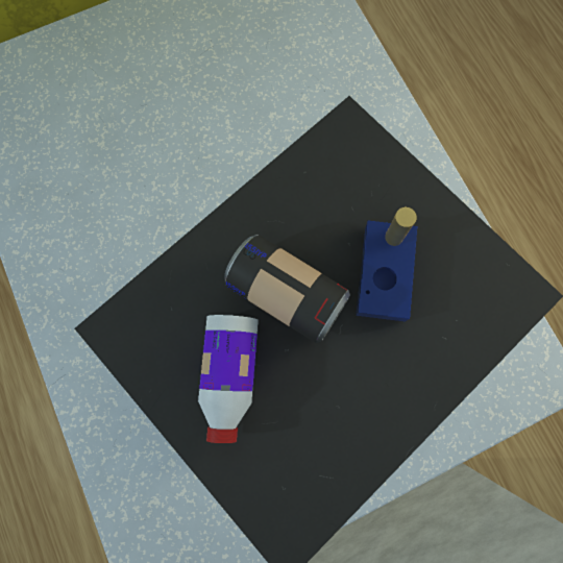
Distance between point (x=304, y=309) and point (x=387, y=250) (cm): 12.1 centimetres
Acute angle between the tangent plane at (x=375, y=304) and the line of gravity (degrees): 90°
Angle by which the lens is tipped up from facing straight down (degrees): 13°
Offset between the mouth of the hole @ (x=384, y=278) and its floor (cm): 0.9 centimetres
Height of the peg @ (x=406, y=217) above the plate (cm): 6.5 centimetres
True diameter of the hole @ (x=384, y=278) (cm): 2.6 centimetres
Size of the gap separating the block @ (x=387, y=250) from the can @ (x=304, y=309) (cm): 1.1 centimetres
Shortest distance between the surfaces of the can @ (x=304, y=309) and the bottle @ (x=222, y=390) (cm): 1.2 centimetres
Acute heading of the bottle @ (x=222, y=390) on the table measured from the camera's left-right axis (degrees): 86°
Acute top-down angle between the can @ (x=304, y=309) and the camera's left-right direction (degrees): 33°
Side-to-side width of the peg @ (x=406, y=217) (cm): 2.0 centimetres
